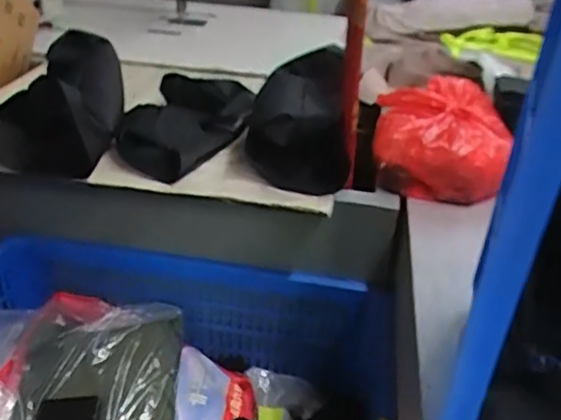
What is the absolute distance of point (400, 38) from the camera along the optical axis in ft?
4.25

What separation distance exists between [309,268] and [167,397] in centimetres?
26.6

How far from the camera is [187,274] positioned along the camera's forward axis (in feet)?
3.00

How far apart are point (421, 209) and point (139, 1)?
1019 millimetres

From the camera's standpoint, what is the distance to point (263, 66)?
47.25 inches

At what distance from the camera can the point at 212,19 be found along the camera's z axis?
1417mm

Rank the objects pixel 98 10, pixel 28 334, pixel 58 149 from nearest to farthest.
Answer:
1. pixel 58 149
2. pixel 28 334
3. pixel 98 10

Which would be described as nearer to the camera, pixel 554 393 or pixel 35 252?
pixel 554 393

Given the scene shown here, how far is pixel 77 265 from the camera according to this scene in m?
0.92

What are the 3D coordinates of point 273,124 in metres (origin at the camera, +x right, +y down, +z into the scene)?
(-0.009, -0.115, 0.800)

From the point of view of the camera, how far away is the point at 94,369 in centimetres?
80.8

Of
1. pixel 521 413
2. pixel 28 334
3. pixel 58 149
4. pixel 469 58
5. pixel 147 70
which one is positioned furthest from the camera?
pixel 469 58

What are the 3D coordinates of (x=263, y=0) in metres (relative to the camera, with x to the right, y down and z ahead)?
(-0.057, -0.721, 2.050)

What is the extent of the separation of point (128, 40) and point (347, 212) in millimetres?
862

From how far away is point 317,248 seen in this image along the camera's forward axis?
828 mm

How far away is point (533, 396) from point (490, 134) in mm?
456

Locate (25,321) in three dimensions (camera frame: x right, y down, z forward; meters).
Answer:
(-0.385, 0.168, 0.899)

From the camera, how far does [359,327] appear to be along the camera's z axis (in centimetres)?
88.3

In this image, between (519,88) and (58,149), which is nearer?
(58,149)

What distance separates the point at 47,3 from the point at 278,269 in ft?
3.19

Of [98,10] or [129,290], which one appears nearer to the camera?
[129,290]

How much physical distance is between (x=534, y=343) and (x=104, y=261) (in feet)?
2.10

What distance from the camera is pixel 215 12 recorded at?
1440mm
